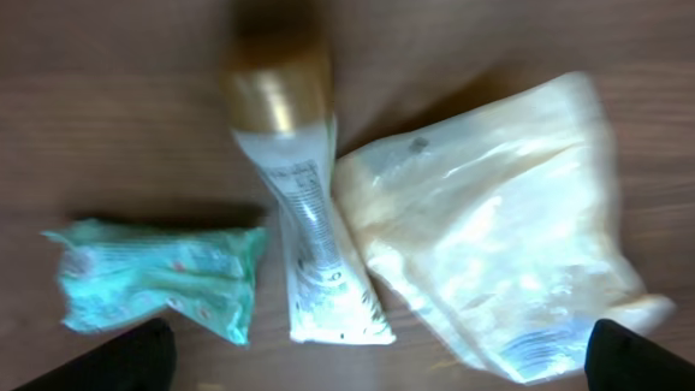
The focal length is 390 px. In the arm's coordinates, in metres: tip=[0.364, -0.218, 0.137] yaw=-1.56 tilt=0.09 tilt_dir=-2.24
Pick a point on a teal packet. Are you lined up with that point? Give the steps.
Teal packet: pixel (136, 270)
Where the gripper would land: (354, 134)
Error right in the picture ≈ -0.131 m
Error up in the picture ≈ -0.071 m
Picture right, in the arm's axes = (cos(yaw), sin(yaw)) = (cos(-1.56), sin(-1.56)) = (0.011, -1.000)
Picture up, in the arm's axes = (-sin(yaw), cos(yaw)) = (1.000, 0.011)
Move = error right × picture right + error up × picture up = -0.131 × (0.011, -1.000) + (-0.071) × (1.000, 0.011) = (-0.072, 0.130) m
Target = tip + move = (0.364, -0.218) + (-0.072, 0.130) = (0.292, -0.088) m
Length of the move = √((-0.072)² + 0.130²) = 0.149 m
Lined up (within 0.02 m)? 0.149 ≥ 0.02, so no
